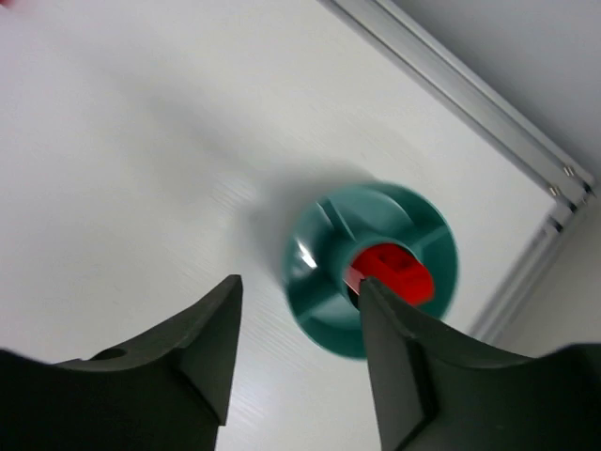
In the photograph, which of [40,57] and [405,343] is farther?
[40,57]

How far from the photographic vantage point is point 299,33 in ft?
1.201

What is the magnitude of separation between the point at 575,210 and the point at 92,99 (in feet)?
1.799

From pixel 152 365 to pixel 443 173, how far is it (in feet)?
1.265

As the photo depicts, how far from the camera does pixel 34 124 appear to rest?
13.52 inches

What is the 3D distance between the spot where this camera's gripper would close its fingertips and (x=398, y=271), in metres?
0.132

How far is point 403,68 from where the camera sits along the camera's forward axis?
0.398 metres

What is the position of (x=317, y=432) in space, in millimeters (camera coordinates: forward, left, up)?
(405, -12, -224)

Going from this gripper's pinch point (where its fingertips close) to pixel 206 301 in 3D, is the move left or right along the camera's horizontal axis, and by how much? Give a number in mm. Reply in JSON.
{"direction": "left", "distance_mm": 28}

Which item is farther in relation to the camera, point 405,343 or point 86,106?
point 86,106

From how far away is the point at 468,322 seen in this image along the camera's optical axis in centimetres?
41.6

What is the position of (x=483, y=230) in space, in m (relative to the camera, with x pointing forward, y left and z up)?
(0.409, -0.195, -0.001)

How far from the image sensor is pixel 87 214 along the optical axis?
35.6cm

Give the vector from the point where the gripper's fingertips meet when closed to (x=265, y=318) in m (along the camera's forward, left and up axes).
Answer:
(0.238, 0.041, -0.070)

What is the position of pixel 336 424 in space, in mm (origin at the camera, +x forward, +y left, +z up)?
(407, -32, -215)

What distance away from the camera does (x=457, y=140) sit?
39.6 cm

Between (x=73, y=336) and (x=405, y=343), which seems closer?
(x=405, y=343)

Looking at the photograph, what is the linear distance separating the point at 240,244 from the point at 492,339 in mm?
322

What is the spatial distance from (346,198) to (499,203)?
0.601 feet

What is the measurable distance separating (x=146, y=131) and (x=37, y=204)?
0.125 meters

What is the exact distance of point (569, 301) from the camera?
409 millimetres

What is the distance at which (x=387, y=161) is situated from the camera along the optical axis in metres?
0.388

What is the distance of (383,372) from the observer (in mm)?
100

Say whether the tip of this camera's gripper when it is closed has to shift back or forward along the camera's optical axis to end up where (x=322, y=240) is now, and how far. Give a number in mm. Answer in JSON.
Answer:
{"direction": "forward", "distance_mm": 215}
